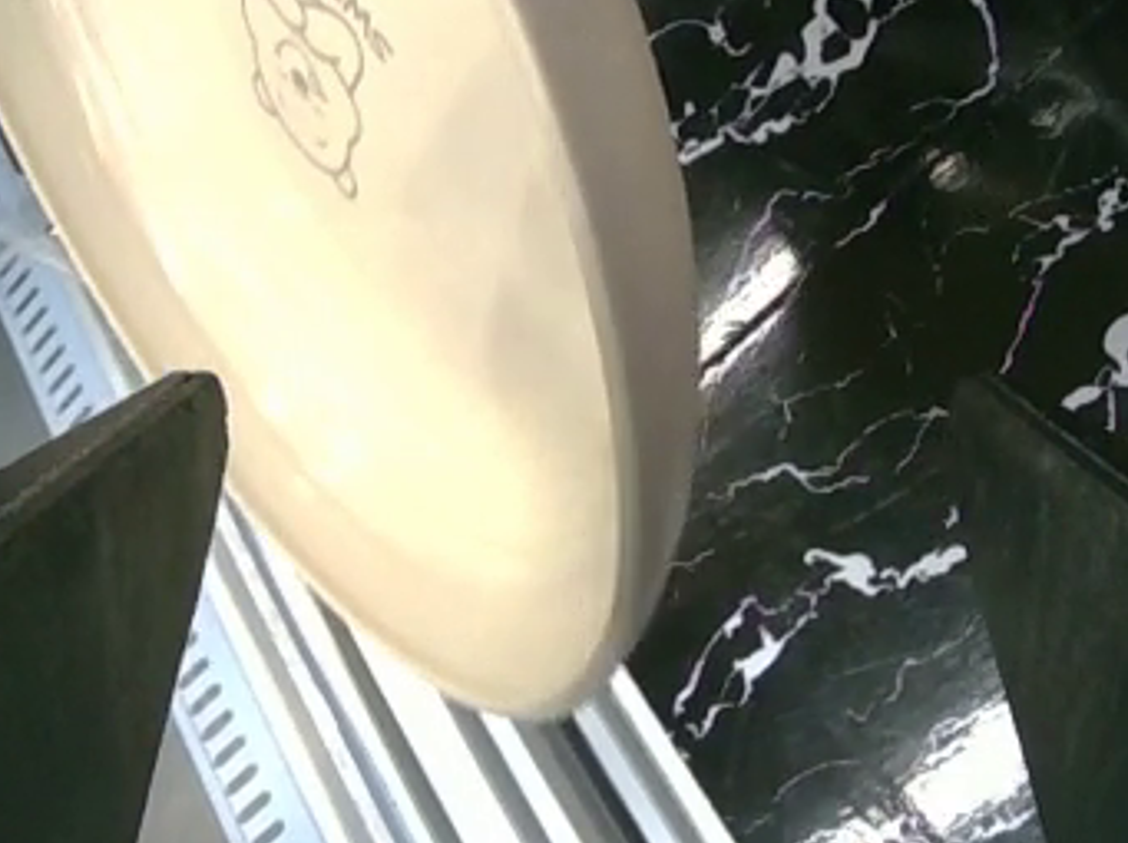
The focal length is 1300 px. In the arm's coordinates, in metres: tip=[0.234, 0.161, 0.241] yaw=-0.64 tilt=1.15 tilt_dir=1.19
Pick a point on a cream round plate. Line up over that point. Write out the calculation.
Cream round plate: at (332, 104)
Where the gripper would land: (1018, 461)
Offset right in the image ≈ -0.052 m
Offset up in the image ≈ 0.048 m
Image right, in the arm's axes = (cos(yaw), sin(yaw)) = (cos(-0.64), sin(-0.64)) = (0.802, -0.597)
Image up, in the arm's axes = (-sin(yaw), cos(yaw)) = (0.597, 0.802)
Move = offset right × image right + offset up × image up = -0.052 × (0.802, -0.597) + 0.048 × (0.597, 0.802) = (-0.013, 0.070) m
Goal = tip + move = (0.234, 0.161) + (-0.013, 0.070) = (0.221, 0.231) m
Distance to move = √((-0.013)² + 0.070²) = 0.071 m
Already lined up (within 0.02 m)? 0.071 ≥ 0.02, so no
